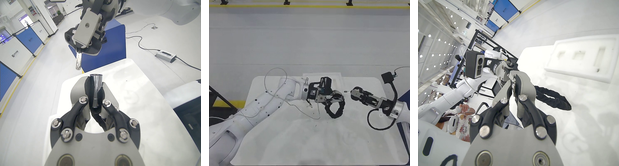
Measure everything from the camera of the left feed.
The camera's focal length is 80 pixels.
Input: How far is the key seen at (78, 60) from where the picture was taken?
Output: 11.1 centimetres
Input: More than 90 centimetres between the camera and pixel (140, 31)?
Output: Yes
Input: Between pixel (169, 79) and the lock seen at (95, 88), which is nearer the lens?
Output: The lock seen at (95, 88)
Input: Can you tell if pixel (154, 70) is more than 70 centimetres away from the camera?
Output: Yes
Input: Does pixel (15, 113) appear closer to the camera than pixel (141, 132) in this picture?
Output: No
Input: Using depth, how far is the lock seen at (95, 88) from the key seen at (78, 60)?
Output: 4.8 centimetres
